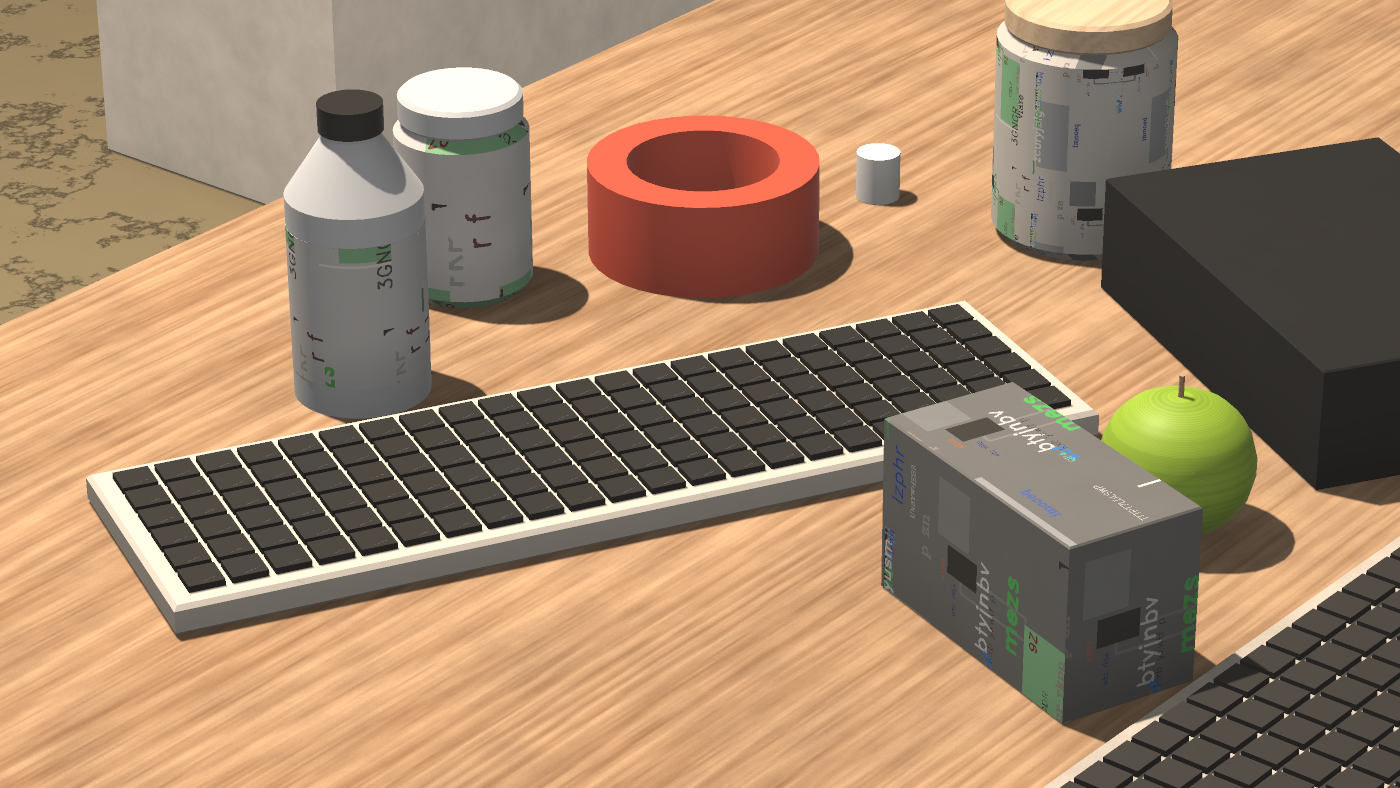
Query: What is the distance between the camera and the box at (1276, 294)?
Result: Around 1.79 m.
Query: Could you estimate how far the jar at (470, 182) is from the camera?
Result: Around 1.89 m.
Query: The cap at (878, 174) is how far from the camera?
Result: Around 2.02 m.
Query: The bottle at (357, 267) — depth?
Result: Around 1.78 m.
